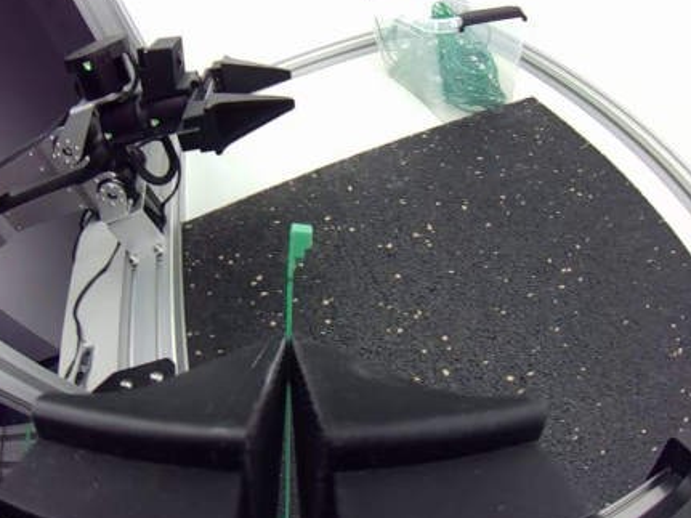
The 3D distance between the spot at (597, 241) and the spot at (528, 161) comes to 14.4 centimetres.
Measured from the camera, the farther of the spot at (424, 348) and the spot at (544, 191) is the spot at (544, 191).
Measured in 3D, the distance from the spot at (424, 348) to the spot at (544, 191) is 24.5 centimetres.
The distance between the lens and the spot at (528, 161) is 42.5 centimetres.
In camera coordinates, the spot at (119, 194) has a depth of 34.3 centimetres.
